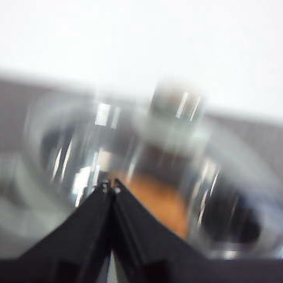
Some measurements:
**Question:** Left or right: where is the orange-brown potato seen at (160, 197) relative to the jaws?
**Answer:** right

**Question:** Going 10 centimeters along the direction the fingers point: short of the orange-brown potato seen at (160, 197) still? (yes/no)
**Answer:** yes

